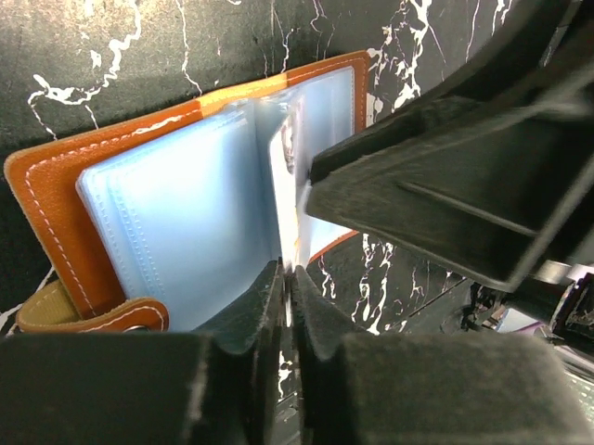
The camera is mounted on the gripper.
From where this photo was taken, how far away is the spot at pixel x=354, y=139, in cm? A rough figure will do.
15 cm
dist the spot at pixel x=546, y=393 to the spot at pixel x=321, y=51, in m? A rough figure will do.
0.17 m
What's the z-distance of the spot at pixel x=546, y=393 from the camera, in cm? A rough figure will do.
3 cm
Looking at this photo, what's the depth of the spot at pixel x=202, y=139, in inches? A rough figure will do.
4 in
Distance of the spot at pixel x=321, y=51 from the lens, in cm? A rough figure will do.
17 cm
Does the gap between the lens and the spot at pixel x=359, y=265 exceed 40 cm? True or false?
False
